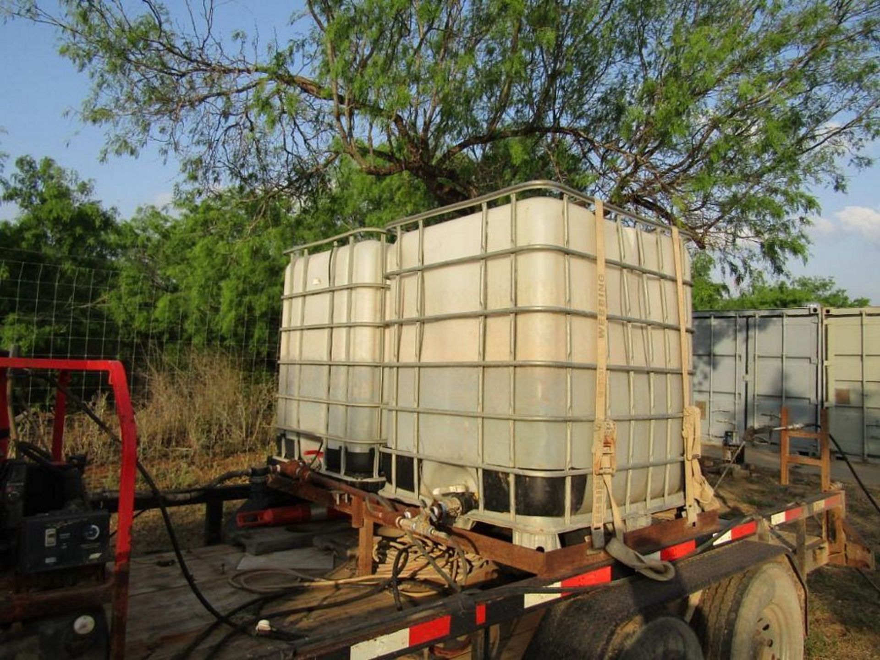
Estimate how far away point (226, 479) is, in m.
4.53
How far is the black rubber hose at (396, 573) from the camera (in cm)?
334.8
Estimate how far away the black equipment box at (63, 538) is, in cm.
200.8
